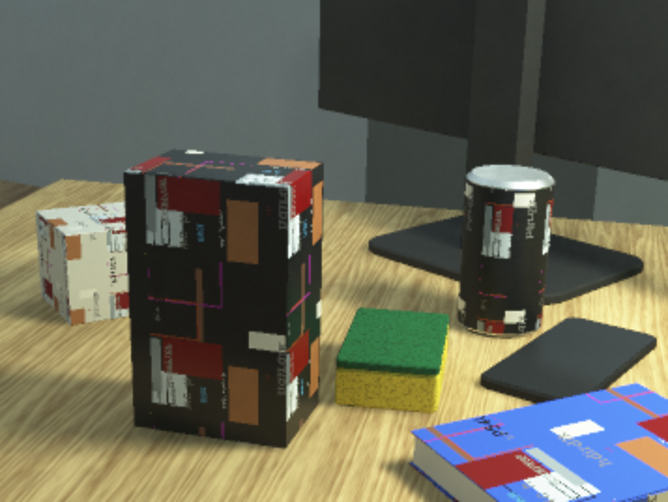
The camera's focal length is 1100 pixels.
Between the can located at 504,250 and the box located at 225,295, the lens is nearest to the box.
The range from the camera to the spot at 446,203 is 266.8 centimeters.
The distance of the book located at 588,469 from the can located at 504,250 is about 25.2 centimeters.
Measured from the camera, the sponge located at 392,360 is 70.3 centimeters away.
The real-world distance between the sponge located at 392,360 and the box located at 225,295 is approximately 12.9 centimeters.
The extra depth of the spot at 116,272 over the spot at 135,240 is 20.7 centimeters.
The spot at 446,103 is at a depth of 104.4 centimeters.
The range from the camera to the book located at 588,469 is 58.9 centimeters.
